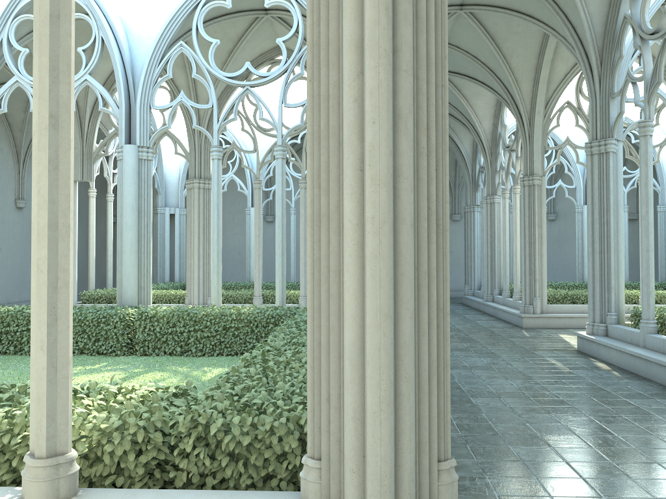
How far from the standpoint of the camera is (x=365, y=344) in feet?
8.66

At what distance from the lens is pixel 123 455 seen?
10.8 feet

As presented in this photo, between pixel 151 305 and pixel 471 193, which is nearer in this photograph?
pixel 151 305

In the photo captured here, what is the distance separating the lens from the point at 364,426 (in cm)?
263

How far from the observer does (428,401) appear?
272 centimetres

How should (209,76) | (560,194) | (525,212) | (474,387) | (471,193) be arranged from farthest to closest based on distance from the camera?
(560,194), (471,193), (525,212), (209,76), (474,387)

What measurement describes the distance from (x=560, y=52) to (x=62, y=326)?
48.5ft

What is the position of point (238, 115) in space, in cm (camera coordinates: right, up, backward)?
(-266, 378, -1621)

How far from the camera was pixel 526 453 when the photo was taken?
17.4 feet

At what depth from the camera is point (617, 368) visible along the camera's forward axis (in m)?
9.46

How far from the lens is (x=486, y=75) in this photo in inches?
643

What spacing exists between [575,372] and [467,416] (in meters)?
3.47

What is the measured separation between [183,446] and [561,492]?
294cm

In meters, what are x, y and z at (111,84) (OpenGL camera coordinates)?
(-6.27, 4.69, -16.33)

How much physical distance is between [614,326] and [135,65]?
1063 cm

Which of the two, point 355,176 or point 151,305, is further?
point 151,305

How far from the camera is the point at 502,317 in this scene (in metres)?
17.5

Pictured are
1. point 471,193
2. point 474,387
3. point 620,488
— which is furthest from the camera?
point 471,193

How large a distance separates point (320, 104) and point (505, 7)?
11534mm

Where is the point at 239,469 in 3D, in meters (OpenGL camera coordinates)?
(-0.52, -1.22, -3.20)

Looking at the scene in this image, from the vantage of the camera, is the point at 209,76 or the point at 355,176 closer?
the point at 355,176

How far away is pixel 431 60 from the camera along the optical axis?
279 cm

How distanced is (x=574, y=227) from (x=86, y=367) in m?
24.7
